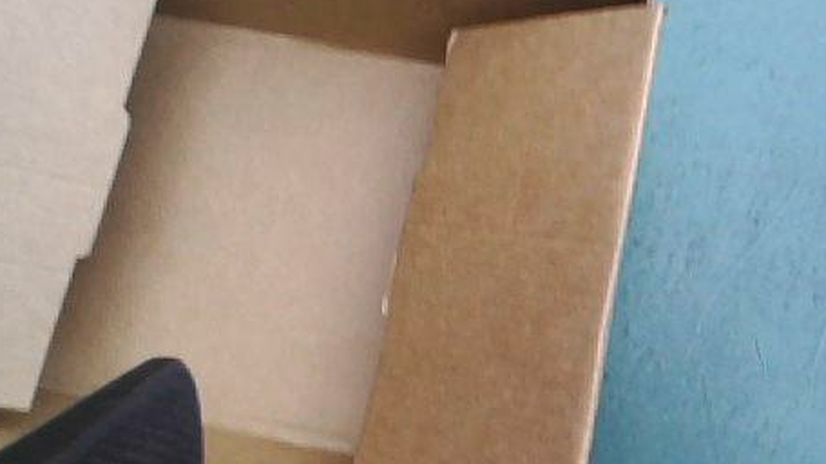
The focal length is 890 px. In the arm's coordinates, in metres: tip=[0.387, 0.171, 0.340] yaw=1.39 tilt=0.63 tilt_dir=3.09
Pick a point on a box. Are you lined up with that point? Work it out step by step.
Box: at (366, 211)
Going straight down, the gripper lands at: (569, 432)
Error right in the image ≈ -0.093 m
Error up in the image ≈ 0.092 m
Image right, in the arm's axes = (cos(yaw), sin(yaw)) = (cos(1.39), sin(1.39)) = (0.180, 0.984)
Image up, in the arm's axes = (-sin(yaw), cos(yaw)) = (-0.984, 0.180)
Move = error right × image right + error up × image up = -0.093 × (0.180, 0.984) + 0.092 × (-0.984, 0.180) = (-0.107, -0.075) m
New position = tip + move = (0.387, 0.171) + (-0.107, -0.075) = (0.280, 0.096) m
Distance to move = √((-0.107)² + (-0.075)²) = 0.131 m
Lined up (within 0.02 m)? 0.131 ≥ 0.02, so no
